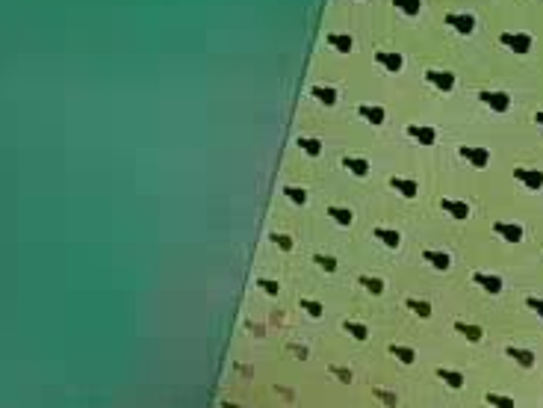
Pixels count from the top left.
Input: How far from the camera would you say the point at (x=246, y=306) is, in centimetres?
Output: 77.2 cm.
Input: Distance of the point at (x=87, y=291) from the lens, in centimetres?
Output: 54.8 cm.
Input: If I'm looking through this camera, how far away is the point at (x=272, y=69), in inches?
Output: 24.7 in.
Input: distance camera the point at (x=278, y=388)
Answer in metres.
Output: 0.768 m.
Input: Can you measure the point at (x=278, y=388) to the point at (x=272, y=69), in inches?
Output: 14.7 in.
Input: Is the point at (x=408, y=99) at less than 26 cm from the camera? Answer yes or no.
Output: No.
